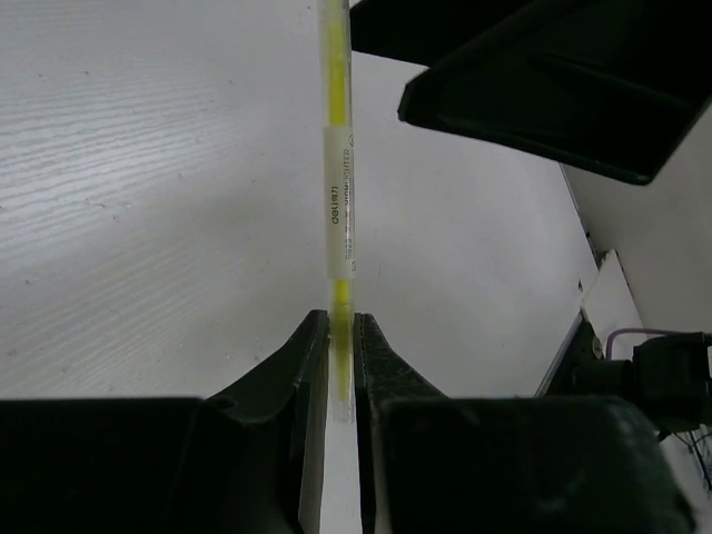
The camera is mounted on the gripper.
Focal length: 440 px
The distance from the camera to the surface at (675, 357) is 41 centimeters.
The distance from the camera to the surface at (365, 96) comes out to 35 centimeters.
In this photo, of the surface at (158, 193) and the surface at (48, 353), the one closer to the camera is the surface at (48, 353).
